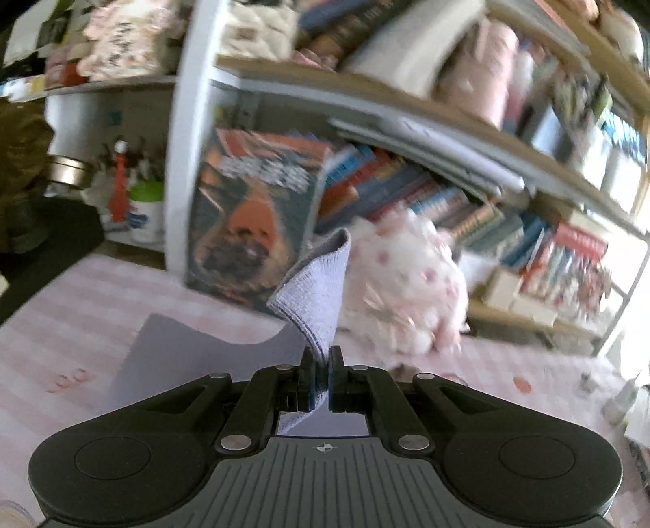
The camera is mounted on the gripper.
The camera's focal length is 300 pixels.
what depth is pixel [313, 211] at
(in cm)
approx. 36.6 cm
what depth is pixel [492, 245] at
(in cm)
approx. 49.3 cm
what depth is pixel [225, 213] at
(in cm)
approx. 38.0 cm
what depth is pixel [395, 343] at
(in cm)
approx. 38.4 cm
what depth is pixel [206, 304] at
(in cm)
approx. 39.3 cm
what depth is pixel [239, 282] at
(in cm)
approx. 39.3 cm
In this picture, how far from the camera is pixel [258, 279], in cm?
approx. 38.6 cm
